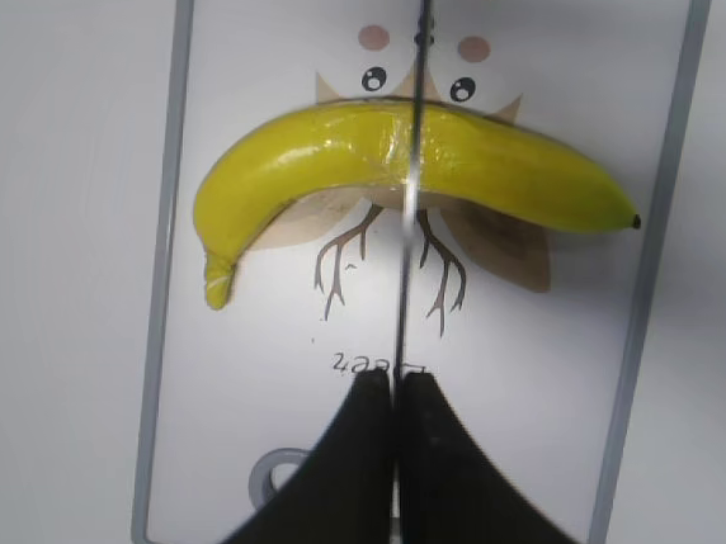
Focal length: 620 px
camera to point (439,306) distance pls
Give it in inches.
About 10.9 in
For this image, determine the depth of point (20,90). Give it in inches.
About 11.2 in
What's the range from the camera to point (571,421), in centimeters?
About 28.2 cm
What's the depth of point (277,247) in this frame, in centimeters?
About 28.1 cm
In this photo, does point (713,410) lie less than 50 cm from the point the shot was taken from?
Yes
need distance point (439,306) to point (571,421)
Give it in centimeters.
About 8.0 cm
